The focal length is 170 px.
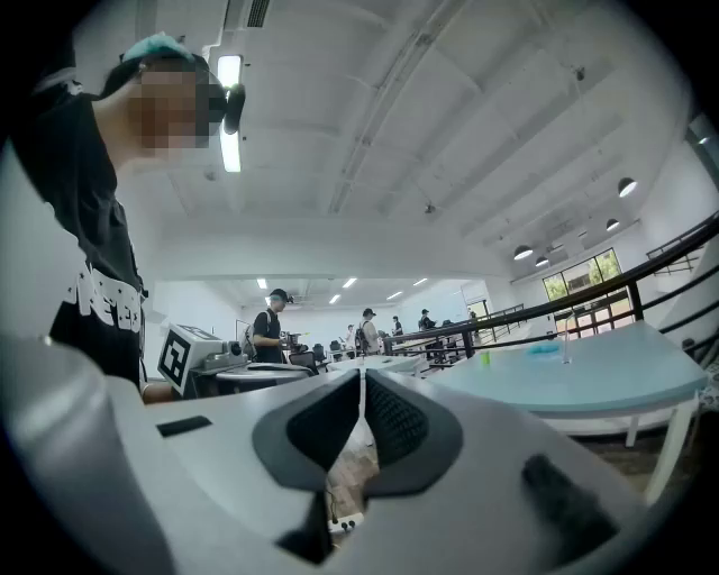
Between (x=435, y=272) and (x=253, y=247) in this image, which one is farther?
(x=435, y=272)

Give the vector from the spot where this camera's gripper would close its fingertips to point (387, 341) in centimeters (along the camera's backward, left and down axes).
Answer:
(-265.9, -39.7, 85.9)

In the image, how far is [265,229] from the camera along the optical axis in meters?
2.722

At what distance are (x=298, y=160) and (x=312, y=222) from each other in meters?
1.176

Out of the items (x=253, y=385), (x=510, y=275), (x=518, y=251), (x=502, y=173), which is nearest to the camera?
(x=253, y=385)

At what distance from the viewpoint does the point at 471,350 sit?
147.8cm

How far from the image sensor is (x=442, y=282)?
5570mm

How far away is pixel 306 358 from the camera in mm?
3277

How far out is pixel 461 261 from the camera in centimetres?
456.5

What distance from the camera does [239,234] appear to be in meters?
2.541

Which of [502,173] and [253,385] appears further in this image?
[502,173]

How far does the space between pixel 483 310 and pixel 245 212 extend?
708.1 centimetres

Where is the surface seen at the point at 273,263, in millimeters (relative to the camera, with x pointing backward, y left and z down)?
(-2629, 1498, -403)

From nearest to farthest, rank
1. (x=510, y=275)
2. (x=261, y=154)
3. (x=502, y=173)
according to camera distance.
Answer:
(x=261, y=154)
(x=502, y=173)
(x=510, y=275)

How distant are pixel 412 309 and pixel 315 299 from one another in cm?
339.0

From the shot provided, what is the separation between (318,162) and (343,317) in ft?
16.382

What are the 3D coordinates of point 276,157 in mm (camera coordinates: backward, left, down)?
(-1982, 1269, -1901)

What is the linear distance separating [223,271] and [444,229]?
5.408 m

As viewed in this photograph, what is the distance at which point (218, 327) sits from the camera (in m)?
4.047

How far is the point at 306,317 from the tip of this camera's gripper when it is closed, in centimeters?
615.9

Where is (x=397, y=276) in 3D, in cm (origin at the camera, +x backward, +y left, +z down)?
(-355.4, -70.7, -22.6)

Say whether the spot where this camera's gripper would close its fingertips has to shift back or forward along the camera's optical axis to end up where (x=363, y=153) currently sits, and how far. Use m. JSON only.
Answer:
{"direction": "forward", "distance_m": 1.946}

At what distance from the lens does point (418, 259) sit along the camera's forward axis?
3914mm

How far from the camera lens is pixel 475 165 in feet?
8.833

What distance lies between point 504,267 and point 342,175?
22.850 ft

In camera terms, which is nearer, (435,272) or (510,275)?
(435,272)

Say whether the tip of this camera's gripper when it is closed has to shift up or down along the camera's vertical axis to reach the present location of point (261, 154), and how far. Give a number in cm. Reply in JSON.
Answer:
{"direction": "up", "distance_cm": 196.3}
